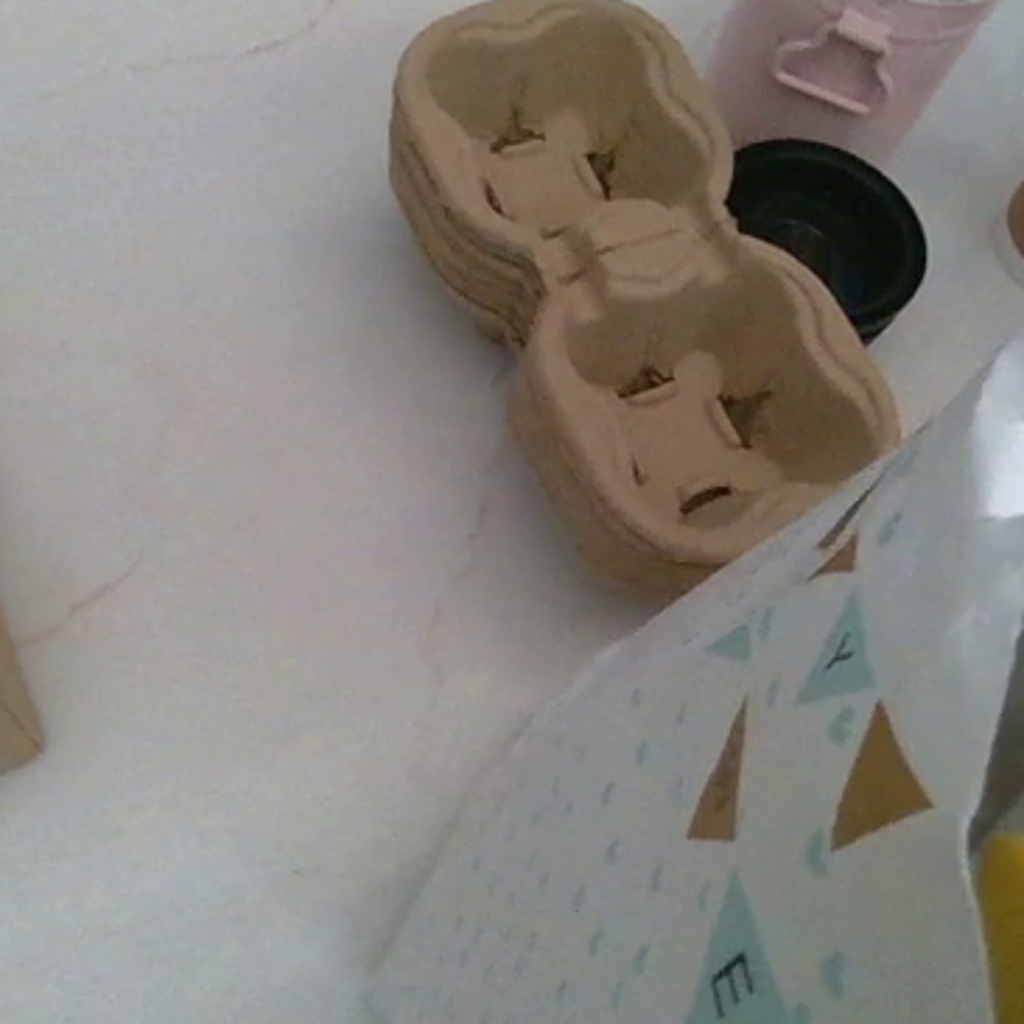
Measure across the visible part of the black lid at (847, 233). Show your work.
True span ≈ 8.6 cm
Edges: (749, 146), (915, 293)
Span in the image = √((915 − 749)² + (293 − 146)²) = 222 px
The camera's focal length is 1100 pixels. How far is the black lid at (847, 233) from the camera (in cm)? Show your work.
Depth = focal length × true span / span in the image = 1100 × 8.6 / 222 = 42.6 cm
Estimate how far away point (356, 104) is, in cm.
47.4
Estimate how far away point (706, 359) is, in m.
0.385
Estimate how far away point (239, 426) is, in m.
0.397
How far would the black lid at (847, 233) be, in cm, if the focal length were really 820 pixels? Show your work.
Depth = focal length × true span / span in the image = 820 × 8.6 / 222 = 31.8 cm
